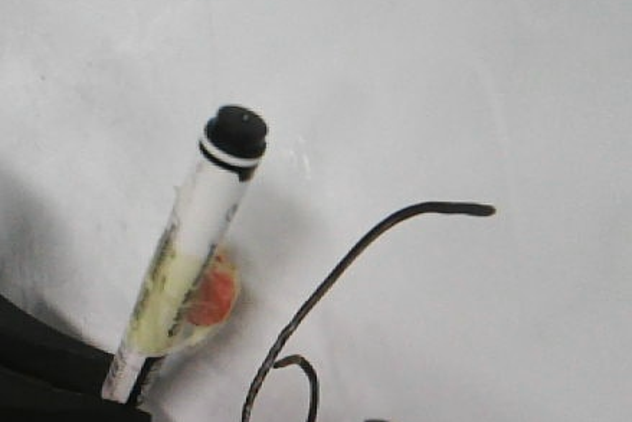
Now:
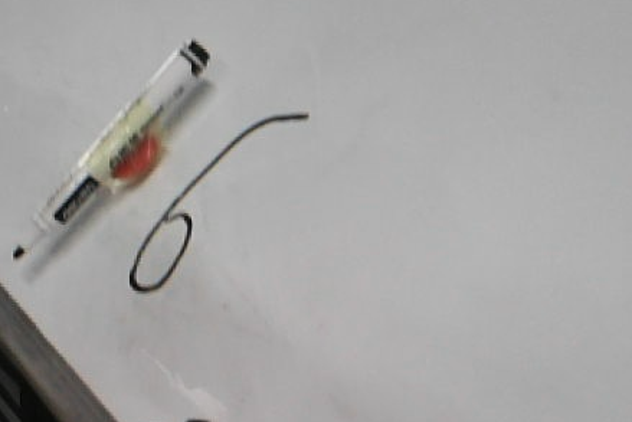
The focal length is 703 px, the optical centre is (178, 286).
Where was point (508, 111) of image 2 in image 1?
out of view
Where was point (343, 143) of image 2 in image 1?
[558, 268]
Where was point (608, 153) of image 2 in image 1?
out of view
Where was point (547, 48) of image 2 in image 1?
out of view
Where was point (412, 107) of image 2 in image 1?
out of view
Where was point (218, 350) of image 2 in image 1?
out of view
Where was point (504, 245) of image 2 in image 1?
out of view
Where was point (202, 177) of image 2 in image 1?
[318, 301]
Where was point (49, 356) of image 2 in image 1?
out of view
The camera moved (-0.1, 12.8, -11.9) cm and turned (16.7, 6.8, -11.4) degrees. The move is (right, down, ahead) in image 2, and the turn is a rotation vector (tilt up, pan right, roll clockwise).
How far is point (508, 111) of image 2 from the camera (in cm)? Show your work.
In image 1: out of view, so can't triangulate
Depth: about 27.0 cm
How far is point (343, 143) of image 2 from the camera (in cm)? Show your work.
In image 1: (558, 268)
Lens distortion: small
Without the rotation = (558, 268) rotated by (-16.7, -6.8, 11.4) degrees = (448, 540)
Disparity in y = 540 - 143 = 397 px
Pixels from centre = 540 - 286 = 254 px
Depth = (focal length * move down - pixels from centre * move ahead) / disparity = (703 * 12.8 - 254 * (-11.9)) / 397 = (8998.4 - (-3022.6)) / 397 = 12021 / 397 = 30.3 cm
